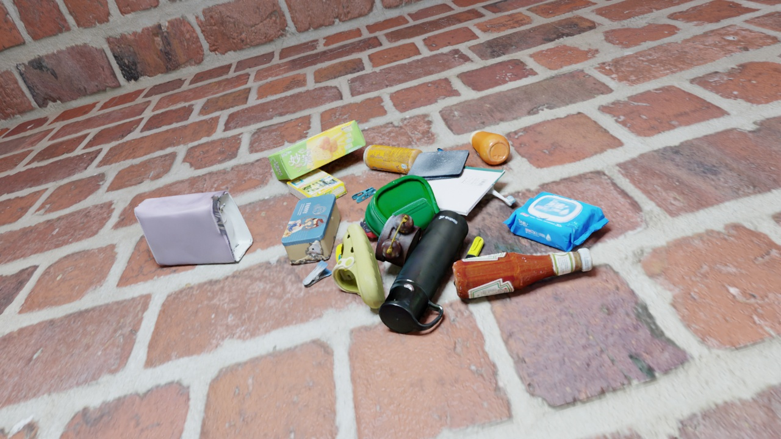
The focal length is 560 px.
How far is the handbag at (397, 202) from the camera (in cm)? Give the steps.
Edges: (365, 210), (439, 210)
True size parallel to the image plane ≈ 13.8 cm
Size in the image = 439 - 365 = 74 px
Depth = focal length × true size / size in the image = 560 × 13.8 / 74 = 104.4 cm
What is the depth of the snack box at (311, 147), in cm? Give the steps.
Edges: (272, 171), (361, 130)
True size parallel to the image plane ≈ 24.1 cm
Size in the image = √((361 - 272)² + (171 - 130)²) = 98 px
Depth = focal length × true size / size in the image = 560 × 24.1 / 98 = 137.7 cm
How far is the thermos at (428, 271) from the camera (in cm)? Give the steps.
Edges: (458, 214), (399, 333)
True size parallel to the image plane ≈ 21.6 cm
Size in the image = √((458 - 399)² + (333 - 214)²) = 133 px
Depth = focal length × true size / size in the image = 560 × 21.6 / 133 = 90.9 cm
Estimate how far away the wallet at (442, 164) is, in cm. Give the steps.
Edges: (411, 165), (465, 165)
True size parallel to the image plane ≈ 11.3 cm
Size in the image = 465 - 411 = 54 px
Depth = focal length × true size / size in the image = 560 × 11.3 / 54 = 117.2 cm
